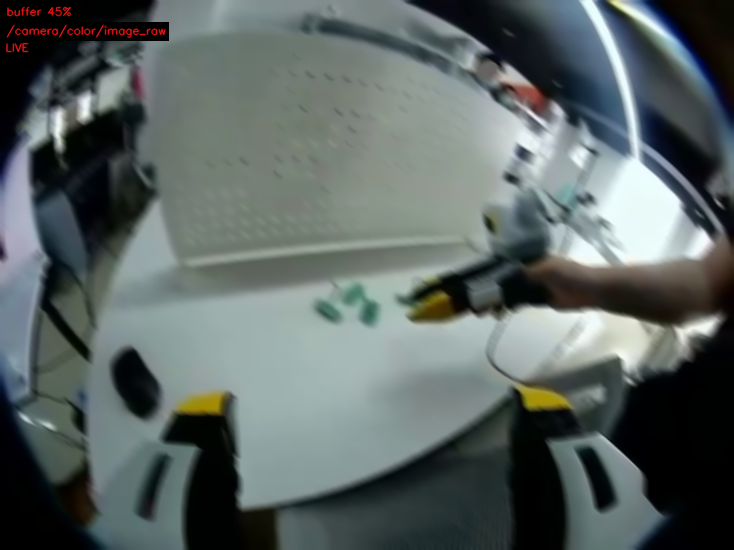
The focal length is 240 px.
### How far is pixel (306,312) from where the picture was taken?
About 0.348 meters.

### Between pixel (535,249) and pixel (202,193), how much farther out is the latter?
About 0.061 meters.

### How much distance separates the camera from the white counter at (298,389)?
About 0.262 meters.

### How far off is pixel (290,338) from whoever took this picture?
About 0.310 meters.

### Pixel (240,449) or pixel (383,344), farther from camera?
Pixel (383,344).

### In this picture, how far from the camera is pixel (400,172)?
About 0.405 meters.

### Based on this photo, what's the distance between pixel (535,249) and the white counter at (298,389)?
About 0.311 meters.

